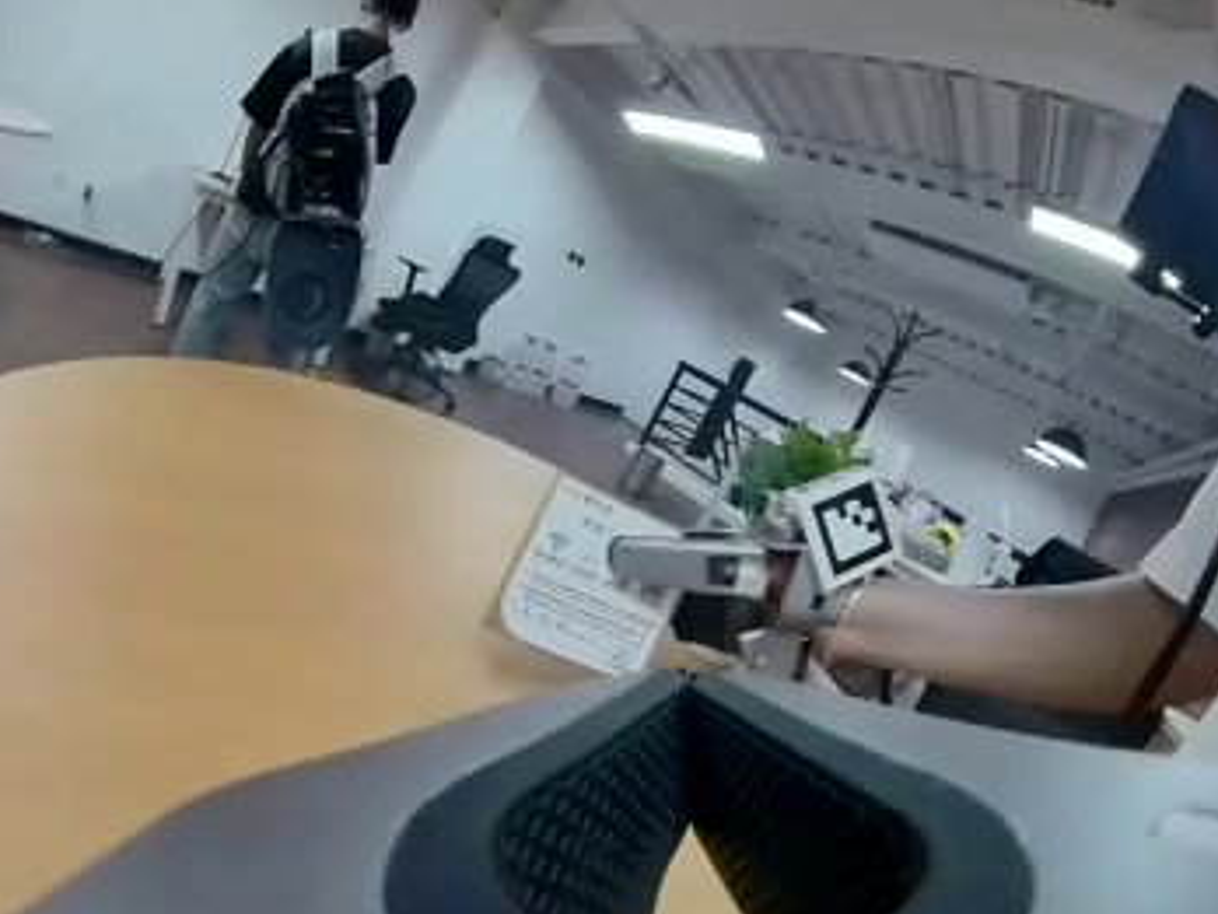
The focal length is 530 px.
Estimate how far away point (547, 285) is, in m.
4.89
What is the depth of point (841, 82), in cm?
307.2
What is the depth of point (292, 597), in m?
0.35
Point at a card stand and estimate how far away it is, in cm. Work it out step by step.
Position in the image: (589, 586)
Opposite edges: (560, 657), (634, 510)
Apparent span = sqrt((634 - 560)^2 + (657 - 510)^2) = 165 px
Physical span ≈ 11.7 cm
Depth = focal length * physical span / apparent span = 530 * 11.7 / 165 = 37.6 cm
